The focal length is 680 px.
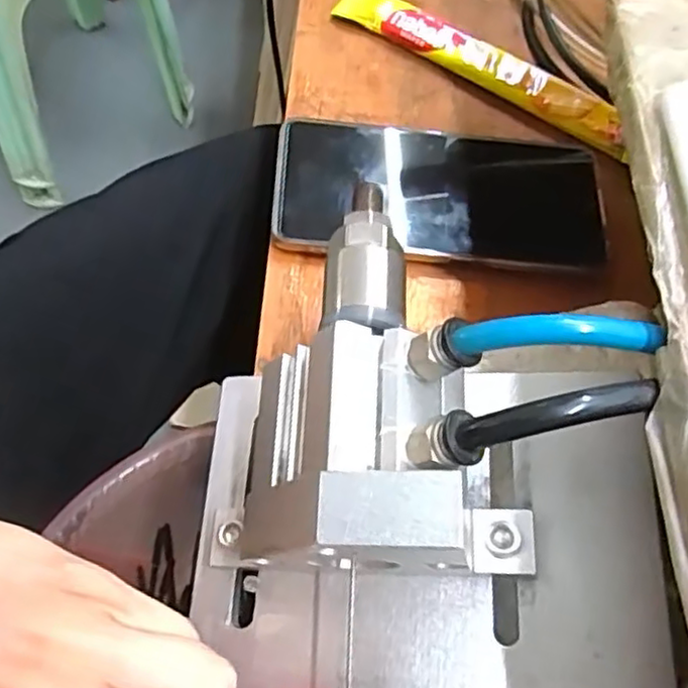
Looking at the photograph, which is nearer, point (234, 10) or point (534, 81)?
point (534, 81)

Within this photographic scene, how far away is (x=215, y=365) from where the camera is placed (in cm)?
40.5

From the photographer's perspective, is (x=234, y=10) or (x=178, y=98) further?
(x=234, y=10)

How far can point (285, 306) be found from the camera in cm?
31.5

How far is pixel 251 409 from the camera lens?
0.885ft

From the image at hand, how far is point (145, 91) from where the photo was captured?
1467mm

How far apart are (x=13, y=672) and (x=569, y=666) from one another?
6.16 inches

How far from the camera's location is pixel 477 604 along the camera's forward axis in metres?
0.22

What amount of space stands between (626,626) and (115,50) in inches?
59.91

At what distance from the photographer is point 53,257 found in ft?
1.36

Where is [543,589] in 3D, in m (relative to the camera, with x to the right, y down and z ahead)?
(0.064, 0.079, 0.220)

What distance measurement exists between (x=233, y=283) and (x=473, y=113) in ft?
0.56

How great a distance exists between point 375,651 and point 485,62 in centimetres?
30.9

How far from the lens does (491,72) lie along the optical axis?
1.251 ft

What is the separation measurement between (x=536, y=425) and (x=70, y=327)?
31.3 cm

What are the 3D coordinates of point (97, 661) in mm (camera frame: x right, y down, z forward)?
(-62, 80, 171)

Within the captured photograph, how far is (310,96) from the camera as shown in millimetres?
372

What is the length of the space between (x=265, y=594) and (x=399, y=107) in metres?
0.26

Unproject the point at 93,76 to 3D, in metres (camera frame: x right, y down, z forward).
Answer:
(-0.537, -0.574, 1.463)

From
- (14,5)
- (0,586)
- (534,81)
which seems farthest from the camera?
(14,5)

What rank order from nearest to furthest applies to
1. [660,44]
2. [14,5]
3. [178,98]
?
[660,44] < [14,5] < [178,98]

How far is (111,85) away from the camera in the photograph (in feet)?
4.81

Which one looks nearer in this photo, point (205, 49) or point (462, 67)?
point (462, 67)
